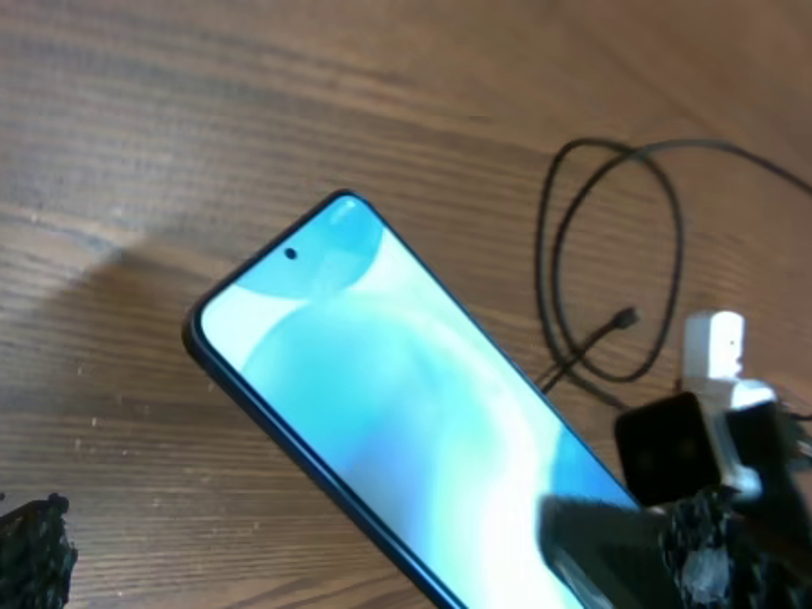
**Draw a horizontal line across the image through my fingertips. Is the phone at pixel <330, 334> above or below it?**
Above.

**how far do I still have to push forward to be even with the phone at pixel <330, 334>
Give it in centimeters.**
Roughly 6.3 centimeters.

